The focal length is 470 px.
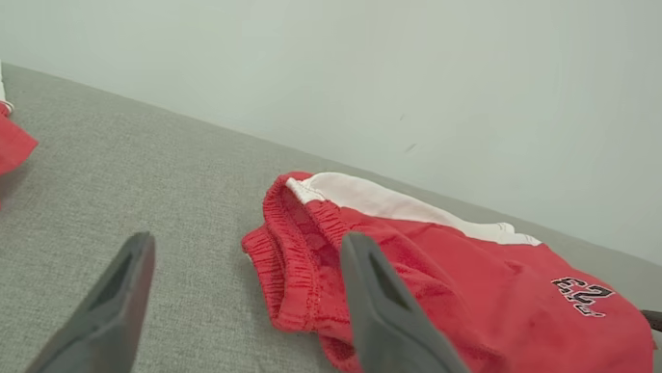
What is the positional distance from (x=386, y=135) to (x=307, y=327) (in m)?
0.461

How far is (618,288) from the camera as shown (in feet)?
1.600

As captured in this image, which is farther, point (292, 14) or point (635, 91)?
point (635, 91)

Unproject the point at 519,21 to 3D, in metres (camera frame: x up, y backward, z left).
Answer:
(0.196, -0.616, -0.221)

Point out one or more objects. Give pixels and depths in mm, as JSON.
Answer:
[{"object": "shorts", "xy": [246, 243], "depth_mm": 267}]

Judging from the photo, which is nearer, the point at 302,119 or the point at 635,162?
the point at 302,119

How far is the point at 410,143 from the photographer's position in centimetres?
66.7

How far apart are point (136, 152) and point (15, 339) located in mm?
176

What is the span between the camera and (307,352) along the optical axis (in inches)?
9.33

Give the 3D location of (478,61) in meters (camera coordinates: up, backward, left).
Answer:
(0.154, -0.630, -0.178)

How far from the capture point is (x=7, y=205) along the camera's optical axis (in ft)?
0.749

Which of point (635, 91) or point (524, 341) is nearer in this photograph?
point (524, 341)

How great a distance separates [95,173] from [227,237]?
9.6 centimetres

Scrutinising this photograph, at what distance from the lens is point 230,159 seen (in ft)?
1.245

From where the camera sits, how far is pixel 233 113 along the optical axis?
0.588 metres

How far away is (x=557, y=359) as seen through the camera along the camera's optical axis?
0.271 metres

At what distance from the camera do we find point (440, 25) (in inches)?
23.46

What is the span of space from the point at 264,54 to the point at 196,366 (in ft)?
1.413
